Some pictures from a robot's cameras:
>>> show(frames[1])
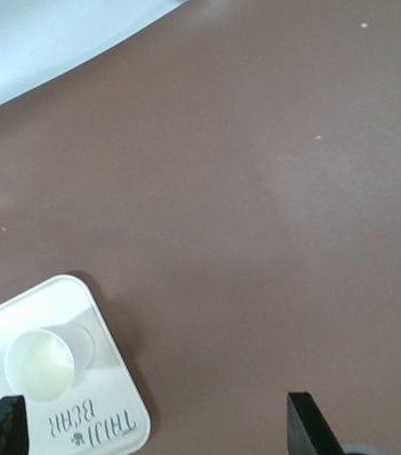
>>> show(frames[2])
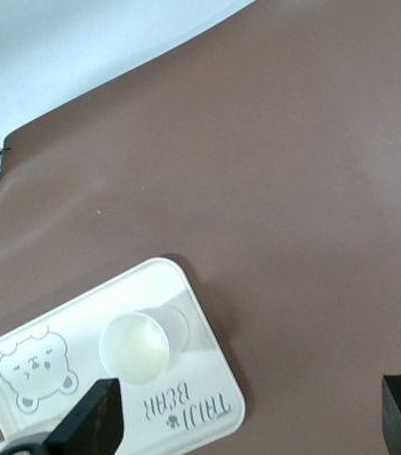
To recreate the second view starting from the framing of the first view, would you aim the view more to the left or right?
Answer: Left
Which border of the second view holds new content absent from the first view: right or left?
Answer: Left
